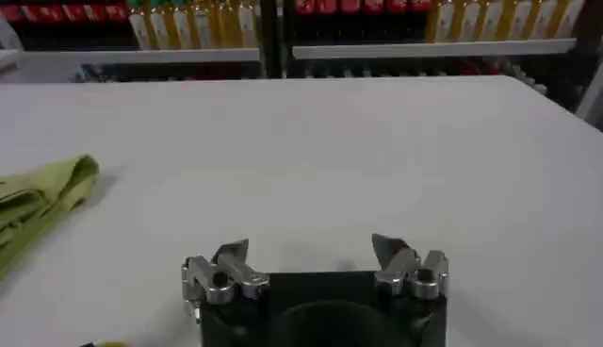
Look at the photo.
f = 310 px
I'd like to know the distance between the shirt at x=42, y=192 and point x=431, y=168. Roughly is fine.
394 millimeters
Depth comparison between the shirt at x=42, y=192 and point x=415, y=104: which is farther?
point x=415, y=104
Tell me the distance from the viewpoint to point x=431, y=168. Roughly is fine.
349 millimeters
